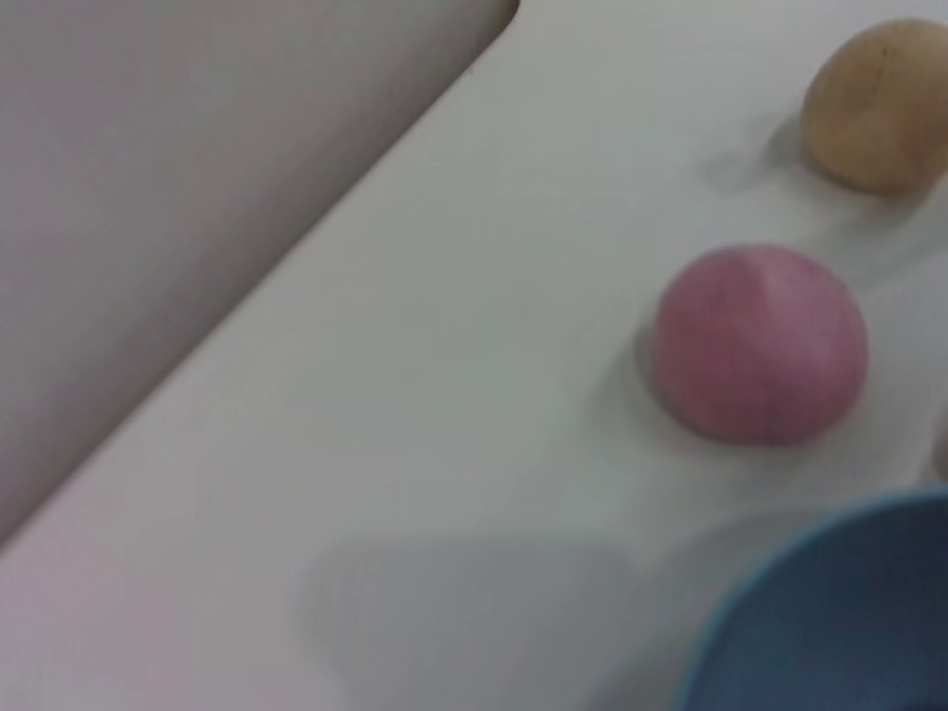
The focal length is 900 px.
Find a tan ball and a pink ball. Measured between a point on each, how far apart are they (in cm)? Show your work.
Tan ball: pixel (882, 105), depth ≈ 31.2 cm
Pink ball: pixel (759, 342), depth ≈ 26.8 cm
Difference in the image plane ≈ 9.9 cm
Depth difference = 31.2 − 26.8 = 4.4 cm
Distance = √(difference in the image plane² + depth difference²) = √(9.9² + 4.4²) = 10.8 cm
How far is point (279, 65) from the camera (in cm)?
35.1
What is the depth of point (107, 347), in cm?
35.2
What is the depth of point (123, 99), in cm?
30.5
